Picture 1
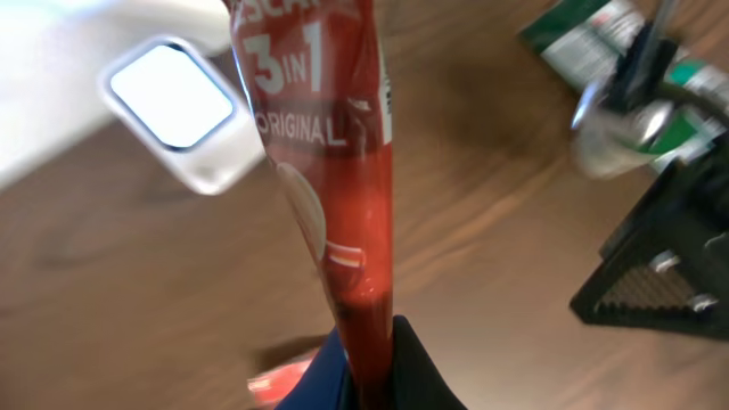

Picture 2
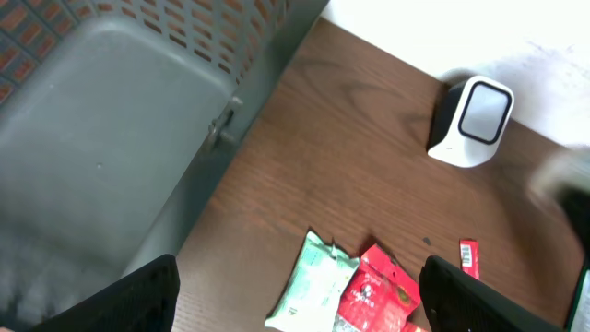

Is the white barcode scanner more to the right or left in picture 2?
right
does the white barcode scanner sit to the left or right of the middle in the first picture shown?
left
